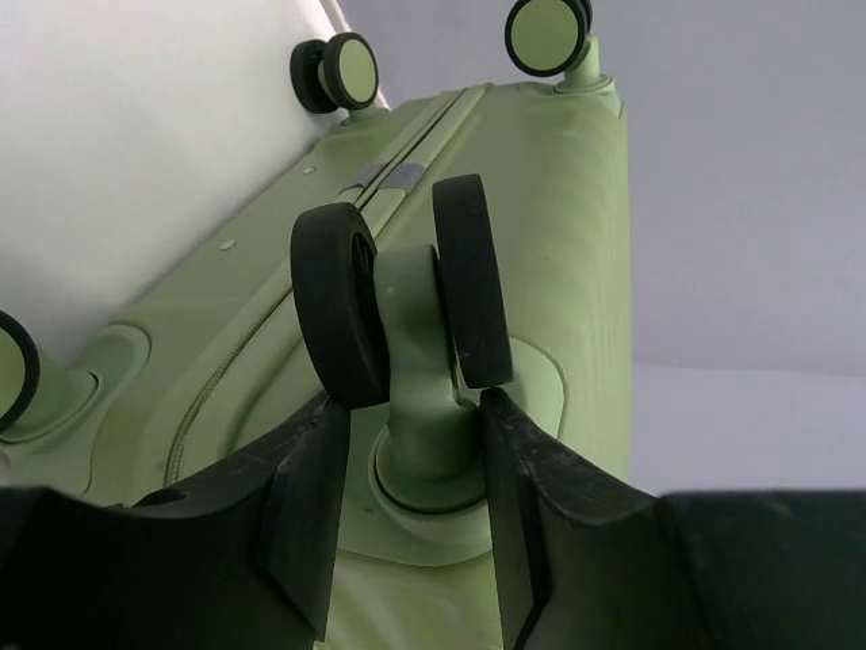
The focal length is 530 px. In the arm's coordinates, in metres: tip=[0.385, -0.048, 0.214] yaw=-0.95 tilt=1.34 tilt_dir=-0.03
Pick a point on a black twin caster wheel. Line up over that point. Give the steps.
Black twin caster wheel: at (334, 73)
Going straight down, the gripper lands at: (45, 375)
Gap right in the picture: about 0.194 m
Gap up in the picture: about 0.204 m
Picture right, in the arm's axes = (cos(yaw), sin(yaw)) = (cos(-0.95), sin(-0.95)) = (0.582, -0.813)
Picture up, in the arm's axes = (-sin(yaw), cos(yaw)) = (0.813, 0.582)
Move = gap right * picture right + gap up * picture up = 0.194 * (0.582, -0.813) + 0.204 * (0.813, 0.582) = (0.279, -0.039) m
Goal = tip + move = (0.385, -0.048) + (0.279, -0.039) = (0.664, -0.087) m
Length of the move = sqrt(0.279^2 + (-0.039)^2) = 0.282 m
Lined up before moving (within 0.02 m)? 0.282 >= 0.02, so no
